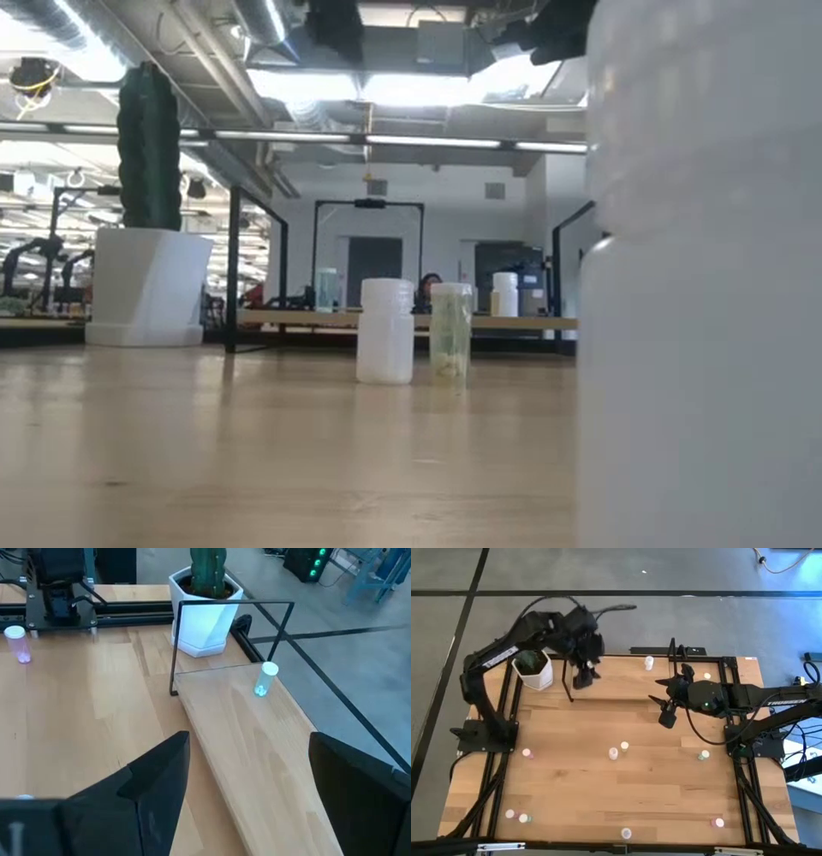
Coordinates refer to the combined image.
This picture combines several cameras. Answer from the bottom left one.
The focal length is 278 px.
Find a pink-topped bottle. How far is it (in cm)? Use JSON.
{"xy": [19, 642], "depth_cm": 46.0}
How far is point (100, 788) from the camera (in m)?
0.06
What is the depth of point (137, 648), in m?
0.58
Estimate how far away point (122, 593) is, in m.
0.71
